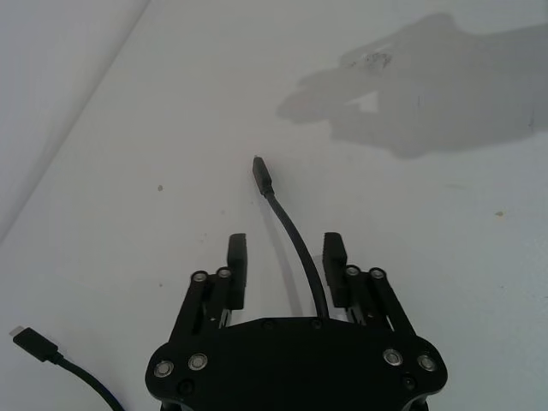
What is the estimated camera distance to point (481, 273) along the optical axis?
0.537 feet

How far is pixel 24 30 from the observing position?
0.352 m

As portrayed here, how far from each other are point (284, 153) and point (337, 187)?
0.161 feet

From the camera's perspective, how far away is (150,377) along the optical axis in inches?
3.85

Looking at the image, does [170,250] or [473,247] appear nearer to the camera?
[473,247]

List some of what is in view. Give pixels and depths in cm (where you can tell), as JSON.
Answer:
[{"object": "data cable", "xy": [291, 232]}, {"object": "small black plug", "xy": [263, 175], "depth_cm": 22.5}]

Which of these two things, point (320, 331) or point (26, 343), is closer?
point (320, 331)

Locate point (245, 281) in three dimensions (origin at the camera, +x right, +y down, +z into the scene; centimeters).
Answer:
(-1.2, 3.3, 15.1)

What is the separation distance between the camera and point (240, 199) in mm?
247

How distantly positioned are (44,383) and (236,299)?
0.726 ft

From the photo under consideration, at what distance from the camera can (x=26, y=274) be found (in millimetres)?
322

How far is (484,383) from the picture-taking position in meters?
0.147

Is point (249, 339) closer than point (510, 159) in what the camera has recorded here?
Yes

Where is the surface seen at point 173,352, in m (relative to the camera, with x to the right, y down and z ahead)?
(-0.031, 0.045, 0.104)

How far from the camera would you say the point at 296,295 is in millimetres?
205

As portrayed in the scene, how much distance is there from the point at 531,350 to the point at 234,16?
35.1 centimetres

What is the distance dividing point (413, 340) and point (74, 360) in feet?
0.848

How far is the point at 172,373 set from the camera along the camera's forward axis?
9.8 centimetres
